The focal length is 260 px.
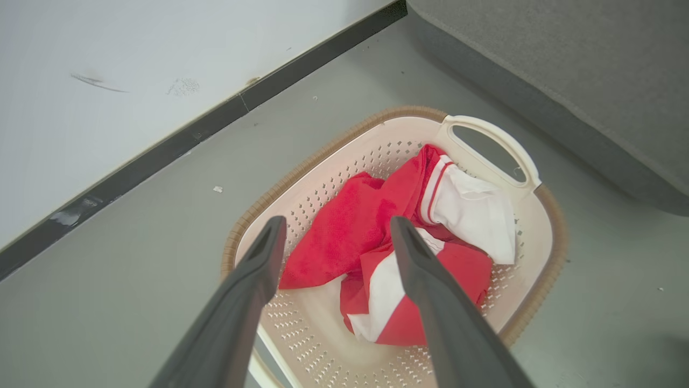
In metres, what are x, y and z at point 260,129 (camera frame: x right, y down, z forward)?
(-0.155, -0.105, 0.493)

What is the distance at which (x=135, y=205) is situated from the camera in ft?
1.434

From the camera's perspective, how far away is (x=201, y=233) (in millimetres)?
409

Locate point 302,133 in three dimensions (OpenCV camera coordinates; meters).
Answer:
(-0.075, -0.096, 0.483)

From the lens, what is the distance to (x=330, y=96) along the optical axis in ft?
1.704

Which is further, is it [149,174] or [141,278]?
[149,174]

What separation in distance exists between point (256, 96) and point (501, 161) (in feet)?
1.482

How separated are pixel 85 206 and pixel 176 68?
0.932ft

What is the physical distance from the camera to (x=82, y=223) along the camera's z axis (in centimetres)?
42.7

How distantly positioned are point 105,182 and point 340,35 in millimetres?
504

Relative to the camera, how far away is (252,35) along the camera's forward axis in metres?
0.419

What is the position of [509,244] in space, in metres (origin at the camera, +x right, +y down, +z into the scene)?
(0.174, 0.062, 0.273)

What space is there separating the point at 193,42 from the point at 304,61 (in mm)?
208

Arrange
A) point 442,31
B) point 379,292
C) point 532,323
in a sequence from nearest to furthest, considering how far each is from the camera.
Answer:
point 379,292 < point 532,323 < point 442,31

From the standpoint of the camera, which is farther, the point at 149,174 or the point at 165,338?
the point at 149,174

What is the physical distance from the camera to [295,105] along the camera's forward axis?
1.684 feet

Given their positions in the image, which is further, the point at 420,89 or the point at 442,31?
the point at 420,89

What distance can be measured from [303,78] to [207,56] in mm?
194

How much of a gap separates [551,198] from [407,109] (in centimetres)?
16.4

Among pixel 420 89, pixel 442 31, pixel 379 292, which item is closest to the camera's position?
pixel 379 292

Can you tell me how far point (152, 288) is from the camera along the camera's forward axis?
1.231 feet

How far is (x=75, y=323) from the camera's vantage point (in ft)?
1.173

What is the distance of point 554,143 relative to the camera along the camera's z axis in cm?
44.3
